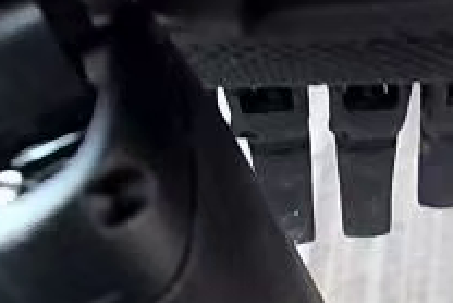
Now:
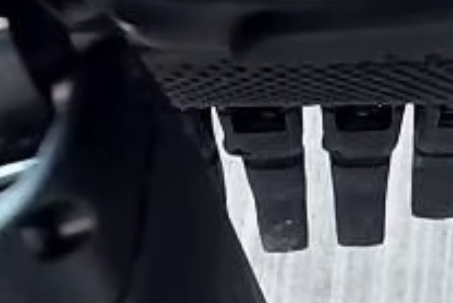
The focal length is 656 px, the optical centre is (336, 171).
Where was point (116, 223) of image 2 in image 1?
on the gripper
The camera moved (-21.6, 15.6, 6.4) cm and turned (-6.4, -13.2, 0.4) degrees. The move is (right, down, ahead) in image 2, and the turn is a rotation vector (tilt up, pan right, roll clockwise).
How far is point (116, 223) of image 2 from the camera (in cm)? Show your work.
In image 1: it moves with the camera, so can't triangulate
Depth ≈ 6.2 cm
